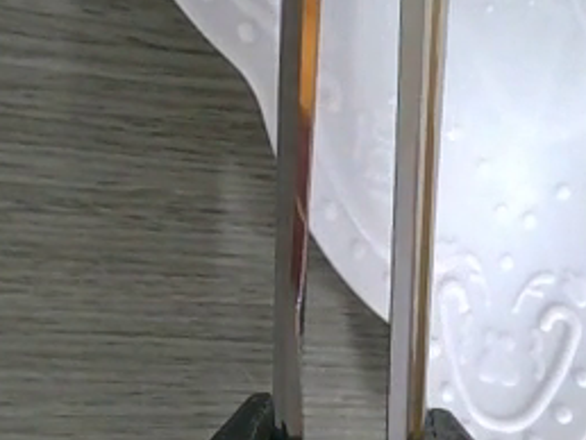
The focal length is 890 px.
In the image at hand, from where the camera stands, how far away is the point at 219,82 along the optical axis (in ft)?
0.590

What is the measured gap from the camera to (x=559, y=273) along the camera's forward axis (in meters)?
0.185

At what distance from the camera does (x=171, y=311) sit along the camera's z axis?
0.180 metres

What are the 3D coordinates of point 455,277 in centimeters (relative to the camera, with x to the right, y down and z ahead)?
(3.2, 1.2, 17.5)

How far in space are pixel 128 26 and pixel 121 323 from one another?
5.7cm

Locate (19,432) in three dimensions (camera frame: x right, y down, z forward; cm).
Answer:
(-5.3, 4.2, 17.4)

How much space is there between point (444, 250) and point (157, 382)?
63 millimetres

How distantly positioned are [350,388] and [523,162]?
6.1cm

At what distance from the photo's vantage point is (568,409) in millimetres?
174

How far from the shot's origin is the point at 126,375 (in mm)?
179

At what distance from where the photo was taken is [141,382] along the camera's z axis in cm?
17.9

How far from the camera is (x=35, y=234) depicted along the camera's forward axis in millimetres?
173

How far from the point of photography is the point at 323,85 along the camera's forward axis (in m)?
0.170

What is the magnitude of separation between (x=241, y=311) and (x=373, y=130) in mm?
46

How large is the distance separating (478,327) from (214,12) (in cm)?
7.7

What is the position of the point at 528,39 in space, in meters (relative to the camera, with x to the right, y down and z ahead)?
(0.049, -0.038, 0.188)

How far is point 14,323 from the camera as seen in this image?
0.568 feet
